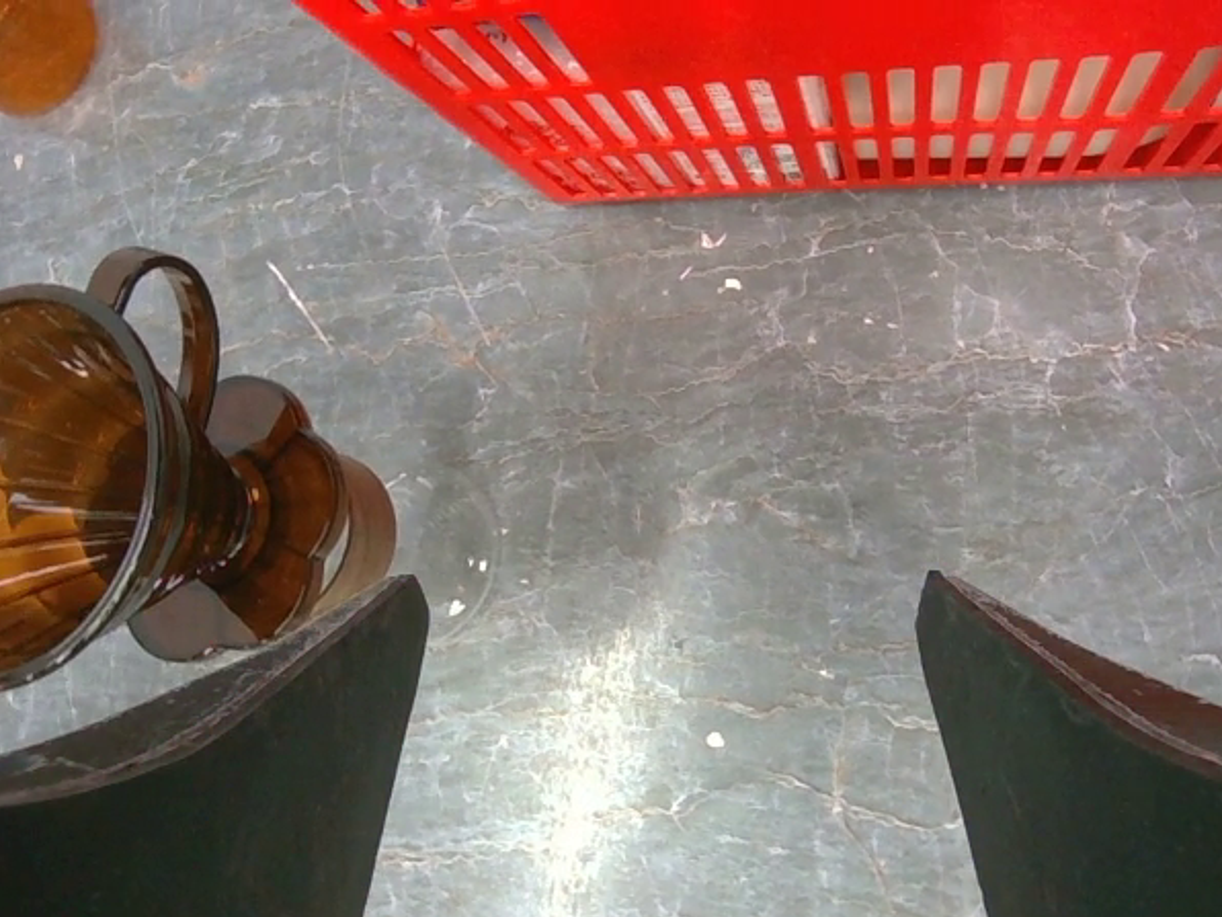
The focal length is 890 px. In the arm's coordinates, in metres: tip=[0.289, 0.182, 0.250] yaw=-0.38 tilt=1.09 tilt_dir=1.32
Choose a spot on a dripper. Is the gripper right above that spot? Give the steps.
Dripper: at (23, 495)
Going straight down, the gripper lands at: (816, 638)
Gap right in the picture ≈ -0.217 m
Gap up in the picture ≈ 0.041 m
Picture right, in the arm's axes = (cos(yaw), sin(yaw)) = (cos(-0.38), sin(-0.38)) = (0.929, -0.371)
Picture up, in the arm's axes = (-sin(yaw), cos(yaw)) = (0.371, 0.929)
Move = gap right × picture right + gap up × picture up = -0.217 × (0.929, -0.371) + 0.041 × (0.371, 0.929) = (-0.186, 0.119) m
New position = tip + move = (0.289, 0.182) + (-0.186, 0.119) = (0.103, 0.301) m
Length of the move = √((-0.186)² + 0.119²) = 0.221 m
Lined up (within 0.02 m)? 0.221 ≥ 0.02, so no
